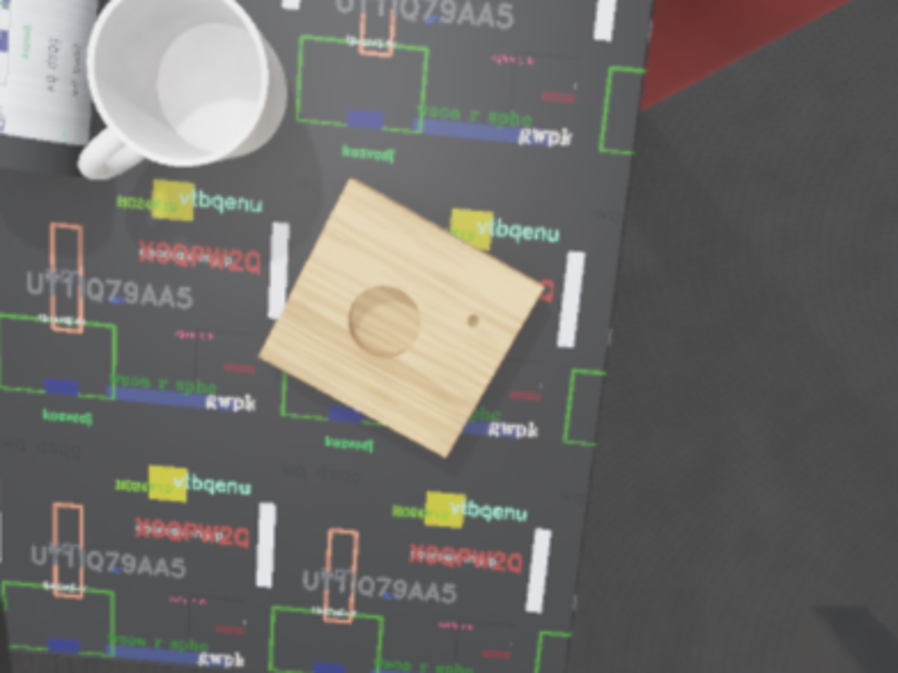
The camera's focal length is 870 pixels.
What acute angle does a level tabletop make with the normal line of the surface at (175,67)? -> approximately 89°
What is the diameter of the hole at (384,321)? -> approximately 3.7 cm
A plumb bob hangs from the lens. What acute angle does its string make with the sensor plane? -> approximately 81°
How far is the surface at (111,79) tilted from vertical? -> approximately 5°
